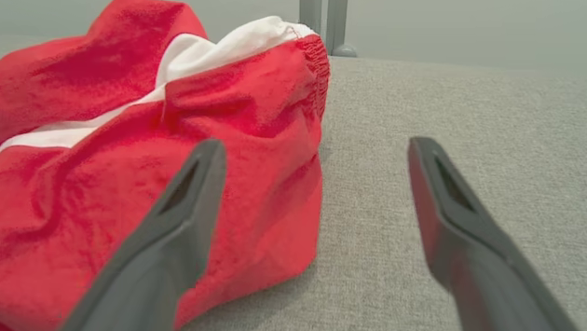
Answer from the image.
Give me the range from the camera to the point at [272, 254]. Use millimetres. Maybe 198 mm.
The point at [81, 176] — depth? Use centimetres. Depth: 19.2 cm.
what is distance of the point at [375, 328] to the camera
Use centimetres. Estimated at 20.9 cm.
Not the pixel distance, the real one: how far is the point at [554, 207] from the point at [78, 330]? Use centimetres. They're about 27.3 cm apart.
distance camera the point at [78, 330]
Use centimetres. It's roughly 6.6 cm from the lens.
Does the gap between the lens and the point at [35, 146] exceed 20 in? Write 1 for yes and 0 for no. 0
